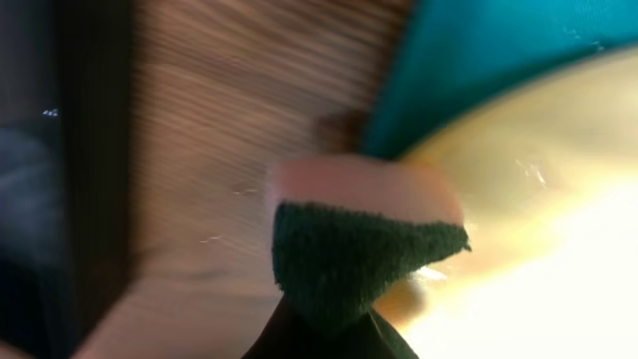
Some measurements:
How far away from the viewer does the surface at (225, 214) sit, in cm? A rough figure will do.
14 centimeters
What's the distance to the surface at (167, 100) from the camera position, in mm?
122 millimeters
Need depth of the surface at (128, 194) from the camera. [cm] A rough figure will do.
14 centimeters
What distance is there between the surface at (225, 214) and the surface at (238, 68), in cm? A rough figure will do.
6 centimeters
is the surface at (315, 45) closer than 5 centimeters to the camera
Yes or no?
No
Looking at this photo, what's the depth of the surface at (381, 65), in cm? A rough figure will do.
10 centimeters
